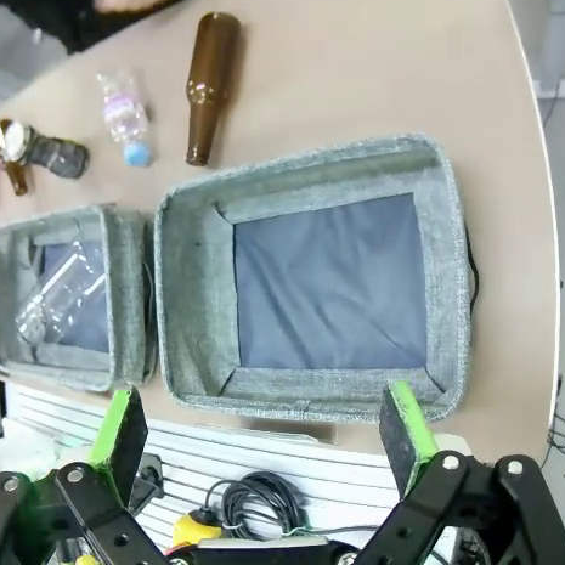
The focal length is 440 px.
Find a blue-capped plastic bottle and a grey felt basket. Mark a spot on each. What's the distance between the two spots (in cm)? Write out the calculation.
Blue-capped plastic bottle: at (124, 114), depth ≈ 53.8 cm
Grey felt basket: at (214, 219), depth ≈ 48.8 cm
Difference across the image ≈ 19.6 cm
Depth difference = 53.8 - 48.8 = 5.0 cm
Distance = √(difference across the image² + depth difference²) = √(19.6² + 5.0²) = 20.2 cm
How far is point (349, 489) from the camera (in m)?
0.551
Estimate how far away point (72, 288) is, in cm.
63.4
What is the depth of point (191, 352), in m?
0.461
